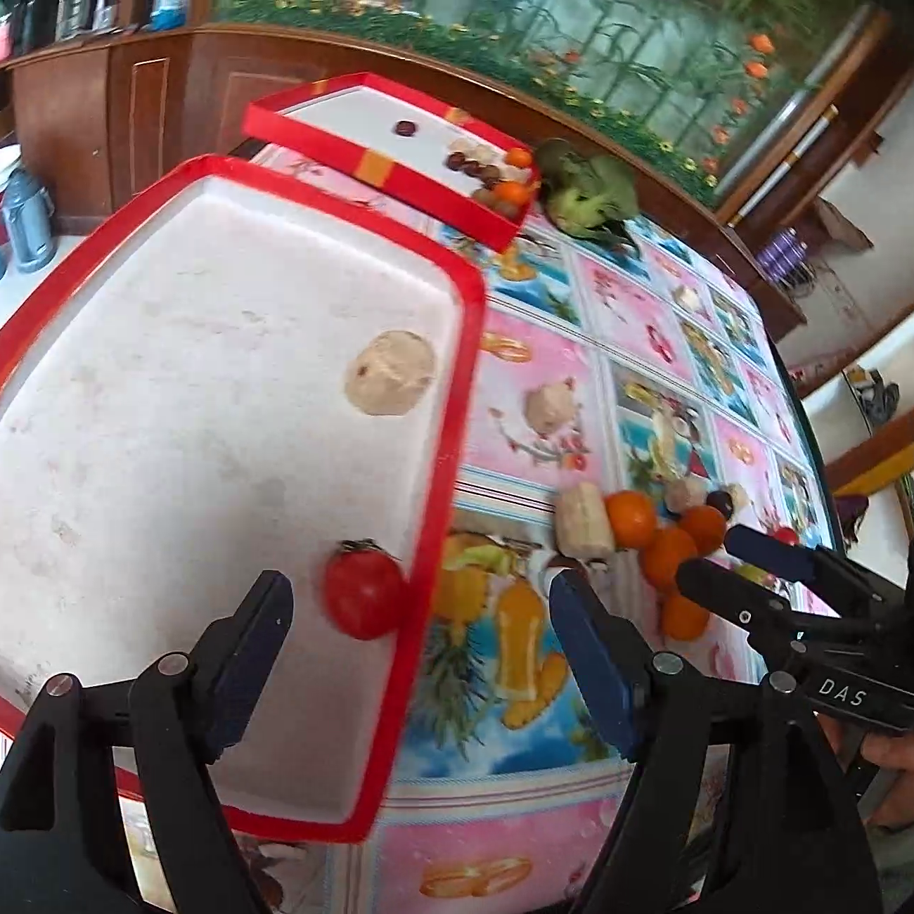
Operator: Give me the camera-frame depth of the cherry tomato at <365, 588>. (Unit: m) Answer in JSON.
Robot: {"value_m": 0.144}
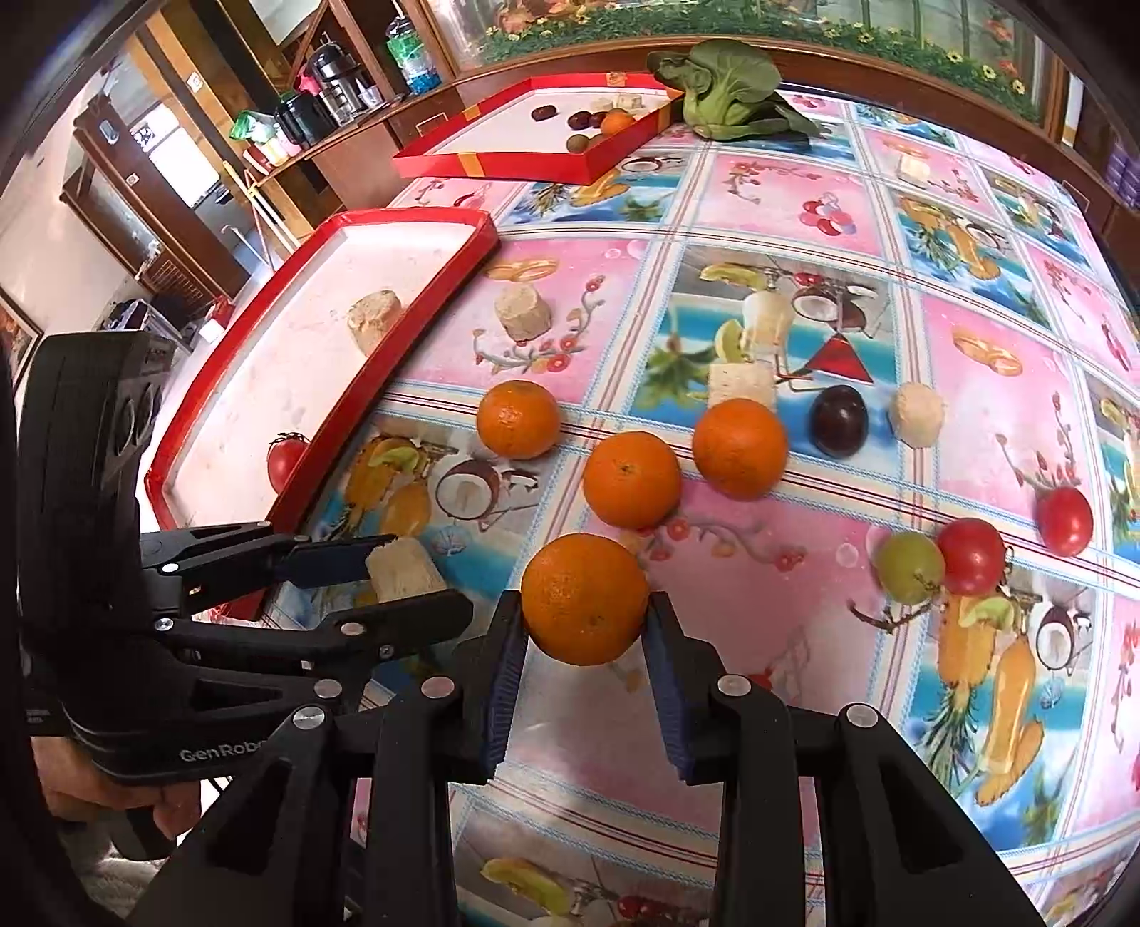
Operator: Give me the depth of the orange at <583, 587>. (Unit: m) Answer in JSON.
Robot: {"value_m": 0.105}
